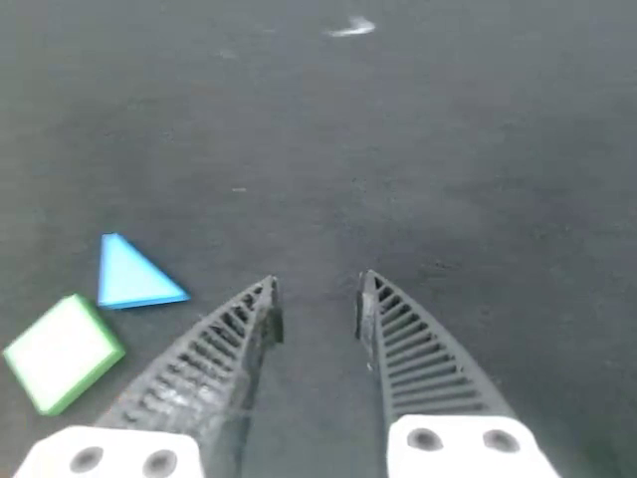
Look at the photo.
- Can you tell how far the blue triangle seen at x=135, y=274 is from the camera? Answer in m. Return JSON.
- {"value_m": 0.196}
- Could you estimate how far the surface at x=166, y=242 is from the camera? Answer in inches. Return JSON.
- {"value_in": 8.2}
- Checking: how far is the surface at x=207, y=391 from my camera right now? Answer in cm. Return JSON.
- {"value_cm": 8.8}
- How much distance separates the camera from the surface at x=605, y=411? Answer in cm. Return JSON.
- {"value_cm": 15.8}
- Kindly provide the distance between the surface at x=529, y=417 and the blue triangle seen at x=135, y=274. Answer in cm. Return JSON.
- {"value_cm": 16.4}
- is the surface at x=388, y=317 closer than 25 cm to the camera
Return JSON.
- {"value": true}
